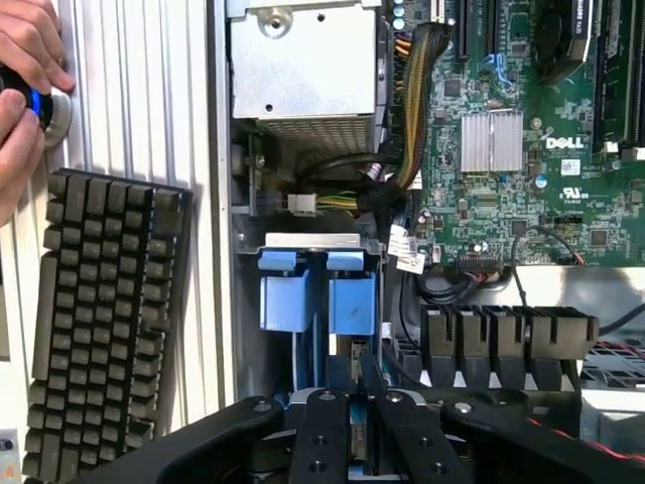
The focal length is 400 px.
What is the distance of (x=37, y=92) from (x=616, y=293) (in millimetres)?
506

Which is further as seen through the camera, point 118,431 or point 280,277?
point 118,431

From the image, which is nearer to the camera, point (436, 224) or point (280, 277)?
point (280, 277)

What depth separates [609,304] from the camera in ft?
1.022

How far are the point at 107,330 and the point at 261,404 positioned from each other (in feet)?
0.979

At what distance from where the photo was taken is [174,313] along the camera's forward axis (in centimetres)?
35.6

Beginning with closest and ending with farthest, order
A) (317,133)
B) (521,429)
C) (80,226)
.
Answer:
(521,429), (317,133), (80,226)

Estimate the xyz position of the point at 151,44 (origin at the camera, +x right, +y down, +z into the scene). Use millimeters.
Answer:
(-153, -181, 352)

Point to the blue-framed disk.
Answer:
(355, 421)

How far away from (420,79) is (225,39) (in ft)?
0.372

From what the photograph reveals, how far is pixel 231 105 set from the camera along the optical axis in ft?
0.585

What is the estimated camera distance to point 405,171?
0.240 m

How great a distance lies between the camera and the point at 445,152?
0.307 m

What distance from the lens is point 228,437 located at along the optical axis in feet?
0.292

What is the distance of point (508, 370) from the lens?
23.9cm

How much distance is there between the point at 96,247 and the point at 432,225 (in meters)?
0.283

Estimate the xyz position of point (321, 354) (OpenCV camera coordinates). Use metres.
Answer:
(0.000, 0.065, 0.237)

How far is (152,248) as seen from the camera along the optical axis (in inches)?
13.02
